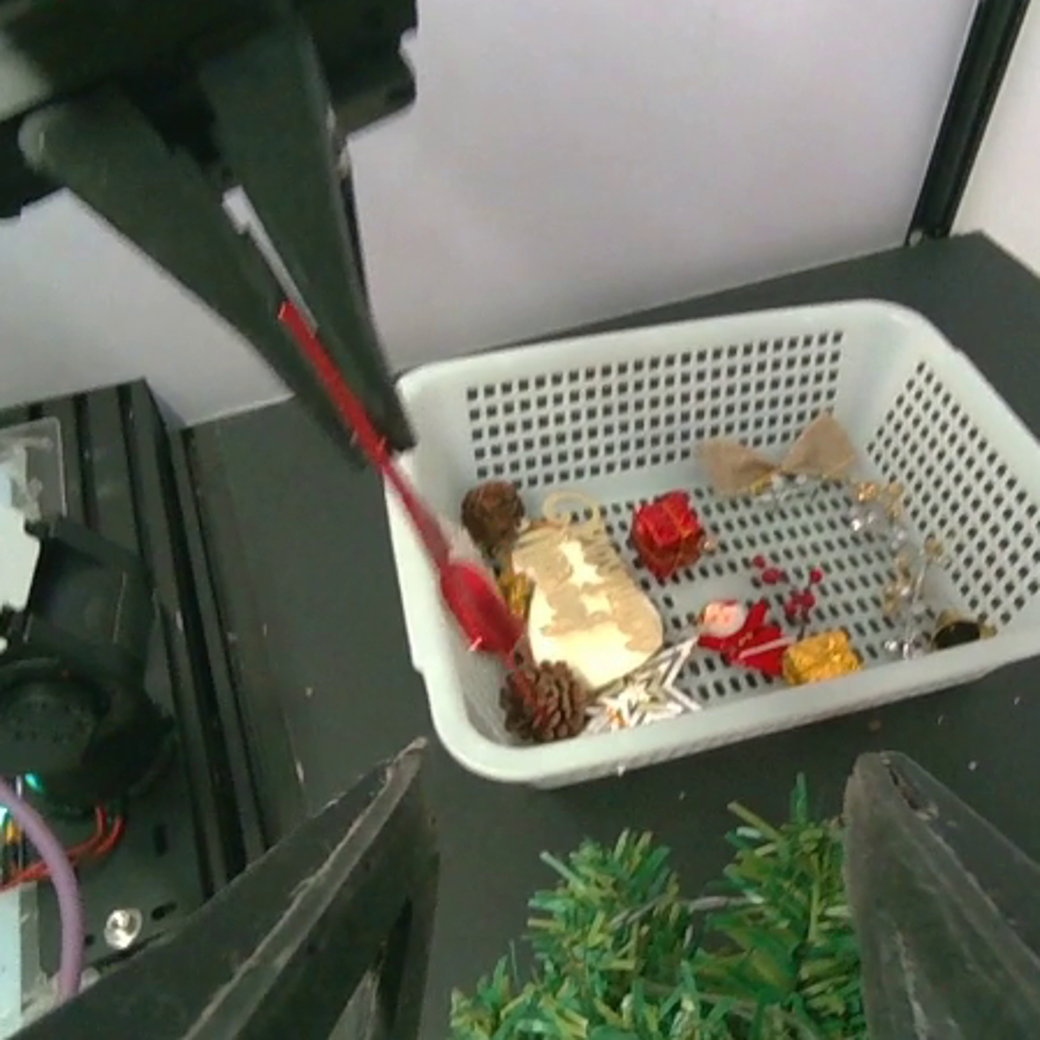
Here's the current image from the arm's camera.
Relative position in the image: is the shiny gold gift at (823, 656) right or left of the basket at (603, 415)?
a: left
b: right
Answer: b: right
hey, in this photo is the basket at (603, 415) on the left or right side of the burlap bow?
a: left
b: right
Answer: a: left
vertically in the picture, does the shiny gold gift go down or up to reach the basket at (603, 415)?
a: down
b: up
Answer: b: up
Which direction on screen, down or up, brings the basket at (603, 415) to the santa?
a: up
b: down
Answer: b: down
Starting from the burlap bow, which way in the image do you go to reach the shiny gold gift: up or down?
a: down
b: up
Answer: a: down
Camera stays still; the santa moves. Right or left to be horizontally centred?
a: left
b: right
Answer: a: left
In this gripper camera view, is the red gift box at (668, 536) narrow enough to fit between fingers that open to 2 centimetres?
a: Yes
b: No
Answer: b: No
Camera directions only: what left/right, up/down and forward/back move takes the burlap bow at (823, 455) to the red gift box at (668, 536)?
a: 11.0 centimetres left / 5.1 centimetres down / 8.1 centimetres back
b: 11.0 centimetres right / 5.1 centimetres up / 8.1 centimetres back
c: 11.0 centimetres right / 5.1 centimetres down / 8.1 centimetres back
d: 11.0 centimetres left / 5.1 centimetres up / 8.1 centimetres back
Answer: a: 11.0 centimetres left / 5.1 centimetres down / 8.1 centimetres back
